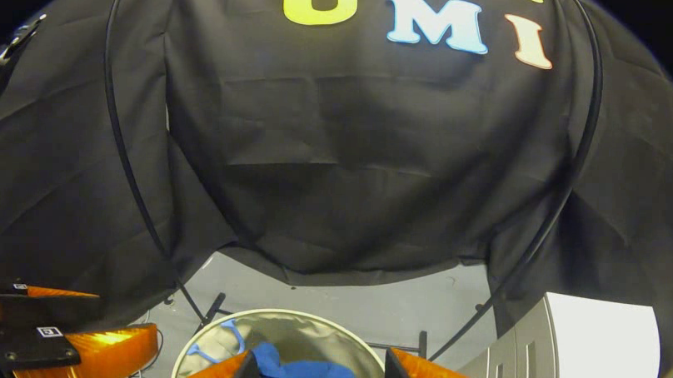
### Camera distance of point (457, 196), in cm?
90.0

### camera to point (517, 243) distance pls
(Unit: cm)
95.5

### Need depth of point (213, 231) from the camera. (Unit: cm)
99.7

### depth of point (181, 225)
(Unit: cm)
93.1

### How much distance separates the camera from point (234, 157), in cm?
86.0

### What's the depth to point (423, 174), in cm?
84.6

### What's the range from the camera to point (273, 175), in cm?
86.6

